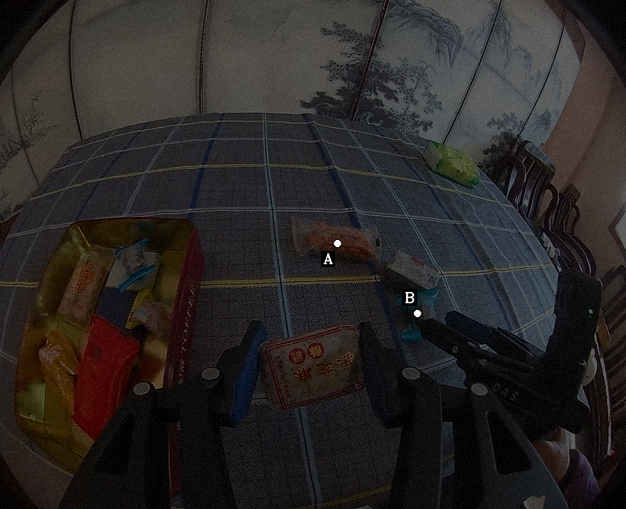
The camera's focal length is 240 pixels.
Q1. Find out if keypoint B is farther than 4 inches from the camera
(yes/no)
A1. yes

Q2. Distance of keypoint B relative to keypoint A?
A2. About 4.3 inches, straight-line.

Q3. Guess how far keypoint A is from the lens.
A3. I'd say 9.9 inches.

